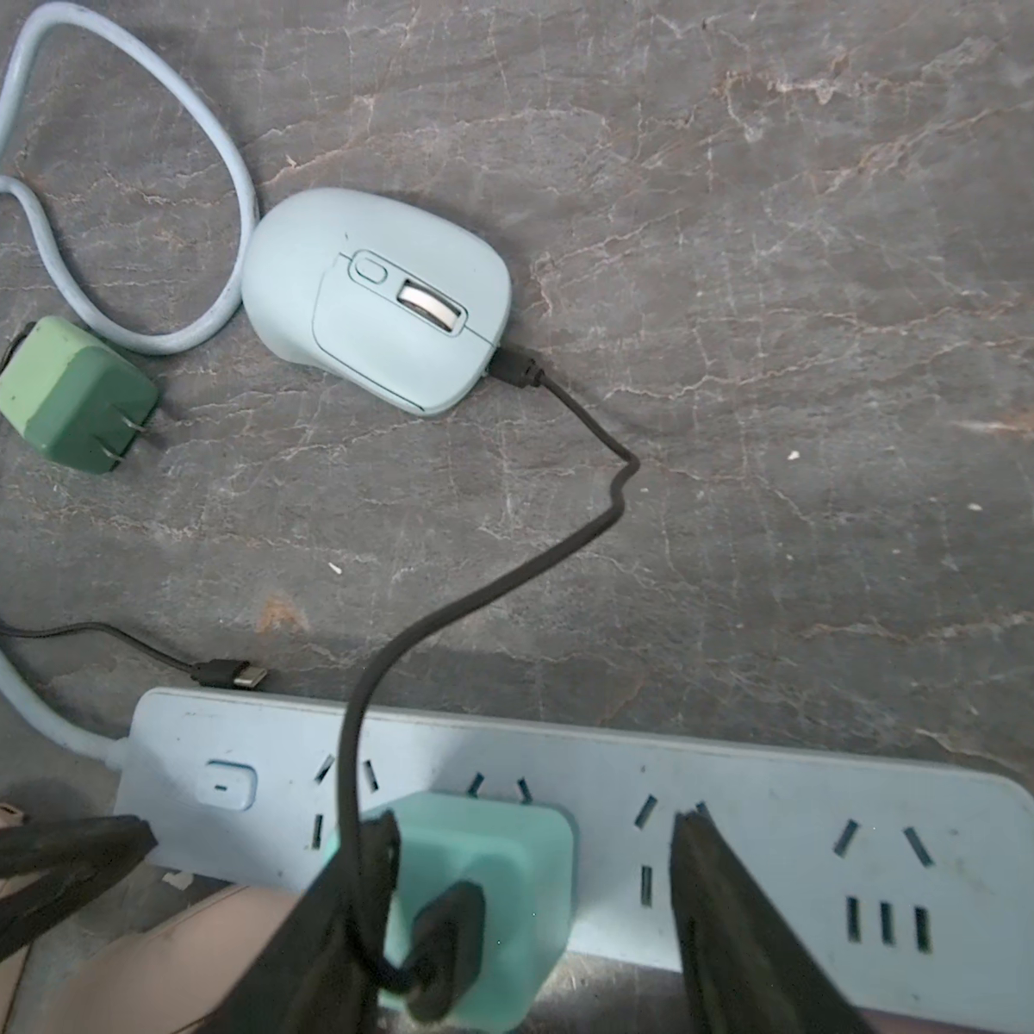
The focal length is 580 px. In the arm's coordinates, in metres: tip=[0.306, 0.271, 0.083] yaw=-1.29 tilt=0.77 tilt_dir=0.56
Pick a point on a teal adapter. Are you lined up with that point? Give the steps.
Teal adapter: pixel (529, 876)
Going straight down, the gripper lands at: (551, 827)
Error right in the image ≈ -0.002 m
Error up in the image ≈ -0.006 m
Image right, in the arm's axes = (cos(yaw), sin(yaw)) = (cos(-1.29), sin(-1.29)) = (0.277, -0.961)
Image up, in the arm's axes = (-sin(yaw), cos(yaw)) = (0.961, 0.277)
Move = error right × image right + error up × image up = -0.002 × (0.277, -0.961) + (-0.006) × (0.961, 0.277) = (-0.006, 0.000) m
New position = tip + move = (0.306, 0.271) + (-0.006, 0.000) = (0.300, 0.271) m
Distance to move = √((-0.006)² + 0.000²) = 0.006 m
Lined up (within 0.02 m)? 0.006 < 0.02, so yes
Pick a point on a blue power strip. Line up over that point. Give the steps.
Blue power strip: pixel (794, 806)
Going straight down, the gripper lands at: (551, 827)
Error right in the image ≈ 0.047 m
Error up in the image ≈ 0.000 m
Image right, in the arm's axes = (cos(yaw), sin(yaw)) = (cos(-1.29), sin(-1.29)) = (0.277, -0.961)
Image up, in the arm's axes = (-sin(yaw), cos(yaw)) = (0.961, 0.277)
Move = error right × image right + error up × image up = 0.047 × (0.277, -0.961) + 0.000 × (0.961, 0.277) = (0.013, -0.045) m
New position = tip + move = (0.306, 0.271) + (0.013, -0.045) = (0.319, 0.226) m
Distance to move = √(0.013² + (-0.045)²) = 0.047 m
Lined up before moving (within 0.02 m)? 0.047 ≥ 0.02, so no
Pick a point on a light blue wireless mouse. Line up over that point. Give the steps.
Light blue wireless mouse: pixel (376, 295)
Going straight down, the gripper lands at: (551, 827)
Error right in the image ≈ -0.060 m
Error up in the image ≈ 0.131 m
Image right, in the arm's axes = (cos(yaw), sin(yaw)) = (cos(-1.29), sin(-1.29)) = (0.277, -0.961)
Image up, in the arm's axes = (-sin(yaw), cos(yaw)) = (0.961, 0.277)
Move = error right × image right + error up × image up = -0.060 × (0.277, -0.961) + 0.131 × (0.961, 0.277) = (0.109, 0.094) m
New position = tip + move = (0.306, 0.271) + (0.109, 0.094) = (0.415, 0.365) m
Distance to move = √(0.109² + 0.094²) = 0.144 m
Lined up before moving (within 0.02 m)? 0.144 ≥ 0.02, so no
